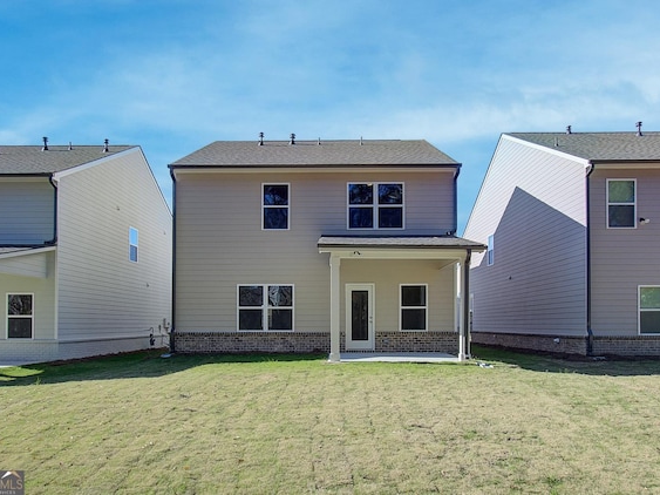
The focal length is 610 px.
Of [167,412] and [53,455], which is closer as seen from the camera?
[53,455]

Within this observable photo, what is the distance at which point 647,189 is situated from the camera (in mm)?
16464

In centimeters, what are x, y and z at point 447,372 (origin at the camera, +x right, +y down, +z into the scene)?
(249, 265, 1306)

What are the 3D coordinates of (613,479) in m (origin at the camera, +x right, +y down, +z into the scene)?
(3.08, 2.51, 6.68)

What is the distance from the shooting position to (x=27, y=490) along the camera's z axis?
6545 millimetres

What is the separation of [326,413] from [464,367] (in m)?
5.69

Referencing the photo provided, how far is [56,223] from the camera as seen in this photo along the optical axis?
16747 mm

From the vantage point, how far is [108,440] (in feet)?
26.1

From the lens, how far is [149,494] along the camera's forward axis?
254 inches

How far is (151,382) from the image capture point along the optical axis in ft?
39.0

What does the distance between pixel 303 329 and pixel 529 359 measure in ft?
20.3

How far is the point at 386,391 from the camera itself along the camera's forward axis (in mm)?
10749

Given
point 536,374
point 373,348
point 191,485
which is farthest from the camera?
point 373,348

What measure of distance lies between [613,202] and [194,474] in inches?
542

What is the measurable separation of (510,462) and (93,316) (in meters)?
15.0

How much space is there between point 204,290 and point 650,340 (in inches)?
479

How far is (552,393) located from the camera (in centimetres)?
1046

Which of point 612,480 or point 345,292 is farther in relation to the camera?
point 345,292

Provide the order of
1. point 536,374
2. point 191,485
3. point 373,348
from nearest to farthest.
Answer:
1. point 191,485
2. point 536,374
3. point 373,348

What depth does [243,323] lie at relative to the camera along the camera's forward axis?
17702mm

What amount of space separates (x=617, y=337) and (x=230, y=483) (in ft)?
42.1

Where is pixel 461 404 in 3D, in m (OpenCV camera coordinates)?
(2.07, 2.47, 9.71)

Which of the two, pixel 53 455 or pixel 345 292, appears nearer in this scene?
pixel 53 455
